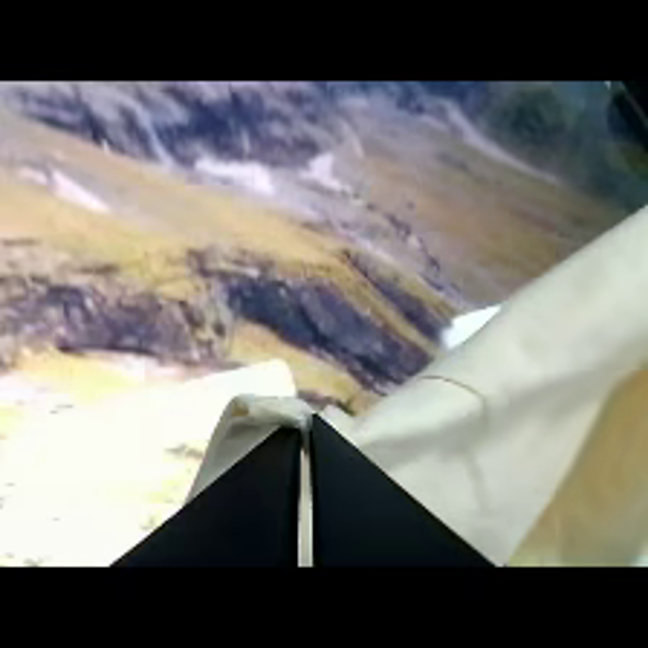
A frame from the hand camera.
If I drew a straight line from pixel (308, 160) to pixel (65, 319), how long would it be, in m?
About 0.316 meters.
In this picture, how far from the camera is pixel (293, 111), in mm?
About 757 millimeters.
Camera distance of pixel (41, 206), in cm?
About 58.9 centimeters.
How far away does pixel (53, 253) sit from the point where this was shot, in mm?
About 580 millimeters.
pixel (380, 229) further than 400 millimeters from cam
Yes.
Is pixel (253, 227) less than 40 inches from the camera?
Yes.
